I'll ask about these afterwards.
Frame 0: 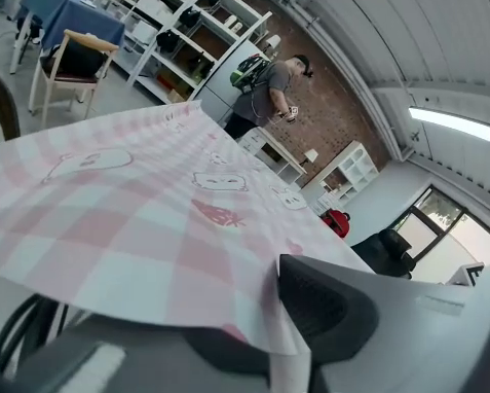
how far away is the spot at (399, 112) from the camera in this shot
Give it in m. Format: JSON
{"estimate_m": 1.74}

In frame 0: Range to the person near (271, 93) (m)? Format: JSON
{"estimate_m": 1.22}

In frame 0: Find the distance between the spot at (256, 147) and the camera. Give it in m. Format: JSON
{"estimate_m": 2.26}

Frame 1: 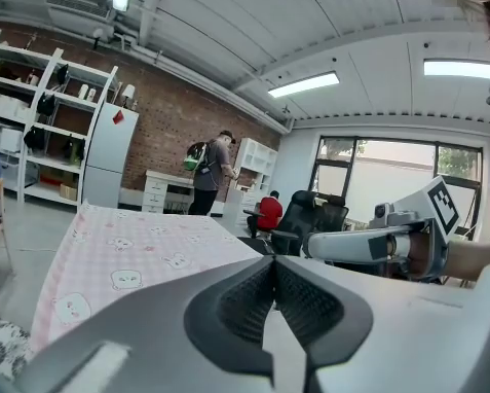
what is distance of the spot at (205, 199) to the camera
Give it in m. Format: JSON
{"estimate_m": 2.00}

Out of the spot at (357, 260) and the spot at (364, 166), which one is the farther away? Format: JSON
{"estimate": "spot at (364, 166)"}

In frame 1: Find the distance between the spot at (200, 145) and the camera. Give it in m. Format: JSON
{"estimate_m": 1.86}

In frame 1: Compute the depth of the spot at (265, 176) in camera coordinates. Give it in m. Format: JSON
{"estimate_m": 3.71}

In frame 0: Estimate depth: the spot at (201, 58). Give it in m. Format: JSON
{"estimate_m": 1.54}

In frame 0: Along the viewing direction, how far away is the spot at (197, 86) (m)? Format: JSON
{"estimate_m": 1.75}

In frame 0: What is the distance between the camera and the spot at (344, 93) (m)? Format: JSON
{"estimate_m": 2.11}

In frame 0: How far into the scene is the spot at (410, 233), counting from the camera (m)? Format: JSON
{"estimate_m": 1.95}

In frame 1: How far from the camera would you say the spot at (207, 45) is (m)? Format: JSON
{"estimate_m": 1.79}

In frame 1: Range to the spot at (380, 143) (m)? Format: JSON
{"estimate_m": 2.31}

